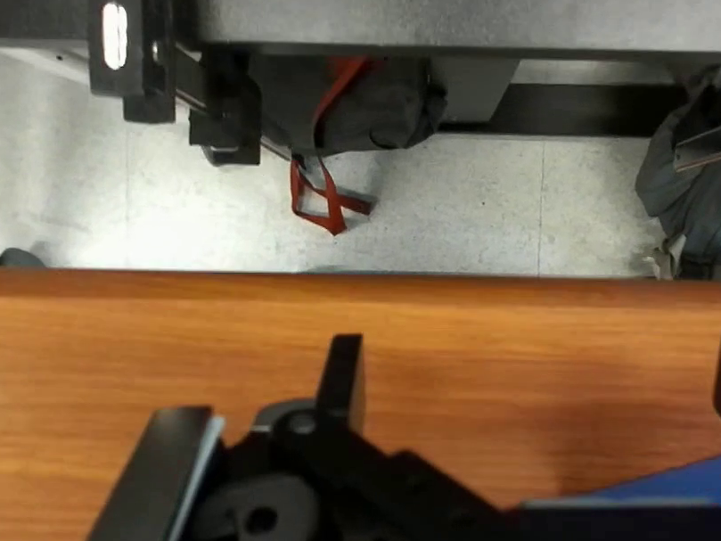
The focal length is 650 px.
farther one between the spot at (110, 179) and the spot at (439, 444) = the spot at (110, 179)
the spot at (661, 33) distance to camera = 22.3 cm
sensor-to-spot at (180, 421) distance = 11.4 cm
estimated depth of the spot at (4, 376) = 22.9 cm
